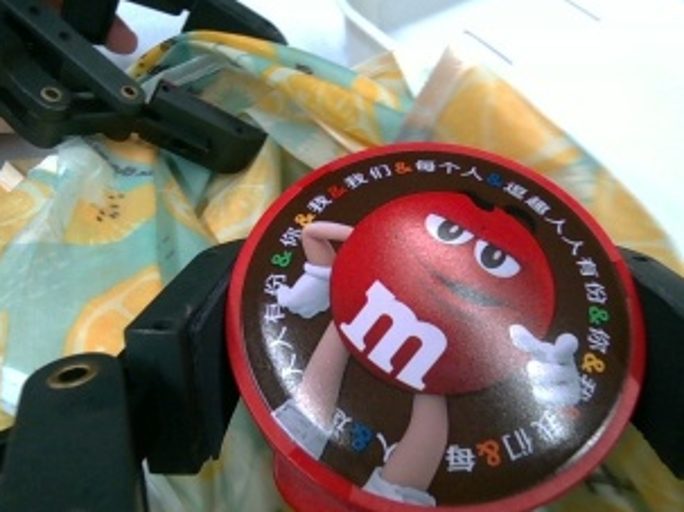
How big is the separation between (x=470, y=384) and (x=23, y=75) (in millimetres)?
148

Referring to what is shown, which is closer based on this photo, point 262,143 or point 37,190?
point 37,190

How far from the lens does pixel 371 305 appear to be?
0.076 meters

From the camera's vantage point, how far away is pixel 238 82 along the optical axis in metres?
0.165

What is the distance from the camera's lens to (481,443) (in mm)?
66

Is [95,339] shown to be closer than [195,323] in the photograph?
No

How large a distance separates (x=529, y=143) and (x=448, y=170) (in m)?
0.020

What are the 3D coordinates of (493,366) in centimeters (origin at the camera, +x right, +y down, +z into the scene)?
(2.2, 1.6, 7.0)

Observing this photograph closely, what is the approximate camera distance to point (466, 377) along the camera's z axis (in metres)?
0.070

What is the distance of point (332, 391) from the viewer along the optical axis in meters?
0.070

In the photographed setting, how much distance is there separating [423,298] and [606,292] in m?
0.029

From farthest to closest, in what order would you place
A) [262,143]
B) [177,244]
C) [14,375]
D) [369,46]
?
[369,46], [262,143], [177,244], [14,375]

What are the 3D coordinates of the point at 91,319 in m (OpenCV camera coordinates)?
(-0.055, 0.014, 0.112)

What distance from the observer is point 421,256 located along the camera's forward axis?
0.079 meters

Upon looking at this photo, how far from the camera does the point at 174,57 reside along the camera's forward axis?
0.171 meters

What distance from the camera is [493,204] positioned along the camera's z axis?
0.272 feet

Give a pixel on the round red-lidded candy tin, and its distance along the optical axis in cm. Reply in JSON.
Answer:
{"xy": [430, 341], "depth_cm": 7.2}
